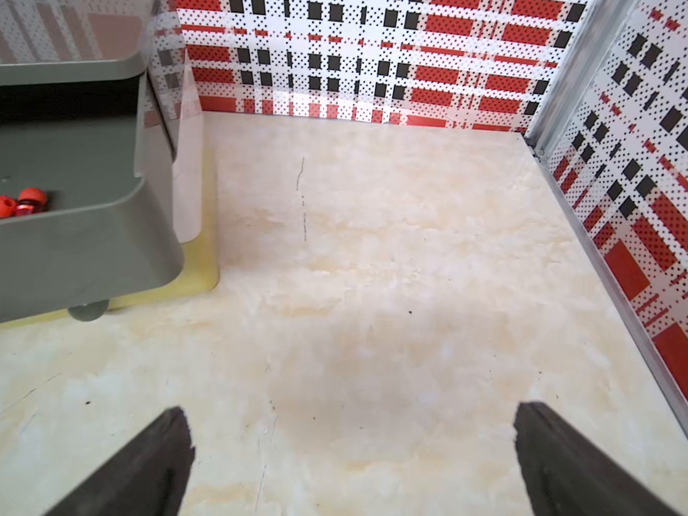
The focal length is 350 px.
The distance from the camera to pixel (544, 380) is 326 millimeters.
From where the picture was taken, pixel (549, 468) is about 86 millimeters away.
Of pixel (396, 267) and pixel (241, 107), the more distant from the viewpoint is pixel (241, 107).
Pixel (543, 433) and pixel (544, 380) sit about 283 millimeters from each other.
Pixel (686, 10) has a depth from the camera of 361 millimeters.
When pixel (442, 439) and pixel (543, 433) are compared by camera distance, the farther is pixel (442, 439).
